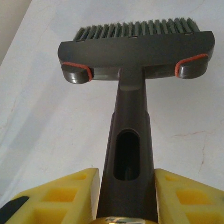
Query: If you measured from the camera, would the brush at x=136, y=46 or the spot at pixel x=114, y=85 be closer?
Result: brush at x=136, y=46
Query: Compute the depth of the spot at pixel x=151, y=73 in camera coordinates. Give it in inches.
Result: 5.8
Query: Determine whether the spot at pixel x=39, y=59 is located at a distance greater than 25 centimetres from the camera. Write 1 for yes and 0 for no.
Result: 1
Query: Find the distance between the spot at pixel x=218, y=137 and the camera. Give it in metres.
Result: 0.196
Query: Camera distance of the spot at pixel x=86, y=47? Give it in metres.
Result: 0.175
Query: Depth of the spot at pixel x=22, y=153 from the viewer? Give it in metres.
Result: 0.394
